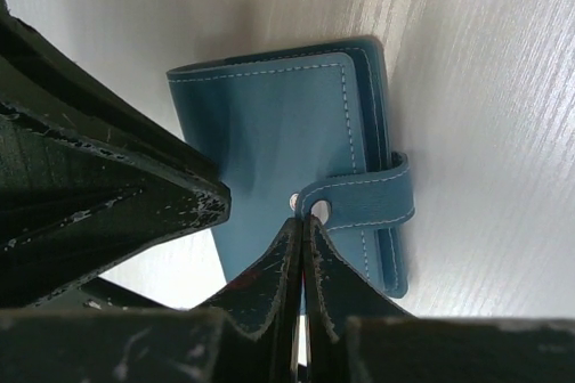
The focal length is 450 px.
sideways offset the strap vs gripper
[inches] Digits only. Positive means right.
+0.8
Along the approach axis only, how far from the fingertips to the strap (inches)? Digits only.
0.3
